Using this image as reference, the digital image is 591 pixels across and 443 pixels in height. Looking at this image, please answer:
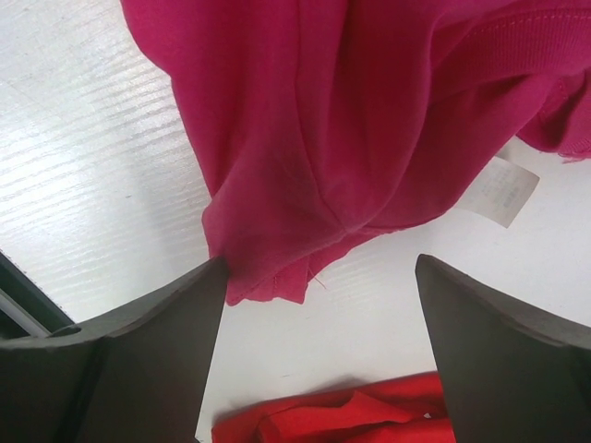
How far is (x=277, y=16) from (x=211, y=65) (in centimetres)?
2.6

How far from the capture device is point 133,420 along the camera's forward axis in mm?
76

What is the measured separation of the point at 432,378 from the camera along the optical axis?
24.0 centimetres

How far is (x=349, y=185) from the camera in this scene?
128mm

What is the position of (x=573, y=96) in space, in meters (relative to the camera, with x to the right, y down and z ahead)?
(0.103, -0.048, 0.133)

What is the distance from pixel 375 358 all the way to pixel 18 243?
0.656 ft

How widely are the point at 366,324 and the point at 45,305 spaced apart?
0.169m

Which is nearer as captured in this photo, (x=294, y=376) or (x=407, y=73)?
(x=407, y=73)

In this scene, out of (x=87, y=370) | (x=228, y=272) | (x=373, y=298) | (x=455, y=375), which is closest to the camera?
(x=87, y=370)

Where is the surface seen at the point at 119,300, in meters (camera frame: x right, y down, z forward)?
(-0.089, 0.037, 0.181)

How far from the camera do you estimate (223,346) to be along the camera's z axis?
207 millimetres

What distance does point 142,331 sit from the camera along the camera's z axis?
3.13 inches

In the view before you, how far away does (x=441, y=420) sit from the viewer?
25.1 centimetres

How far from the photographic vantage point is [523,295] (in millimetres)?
201

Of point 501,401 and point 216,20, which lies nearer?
point 501,401

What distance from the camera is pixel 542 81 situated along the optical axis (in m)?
0.122

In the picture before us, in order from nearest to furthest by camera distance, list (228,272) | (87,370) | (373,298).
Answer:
1. (87,370)
2. (228,272)
3. (373,298)

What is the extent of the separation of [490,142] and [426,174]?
2.4 cm

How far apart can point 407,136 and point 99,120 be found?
0.113m

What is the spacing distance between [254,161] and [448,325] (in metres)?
0.081

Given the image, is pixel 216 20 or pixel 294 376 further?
pixel 294 376

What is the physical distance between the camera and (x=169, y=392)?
0.094 meters

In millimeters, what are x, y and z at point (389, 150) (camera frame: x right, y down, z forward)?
(32, -26, 124)
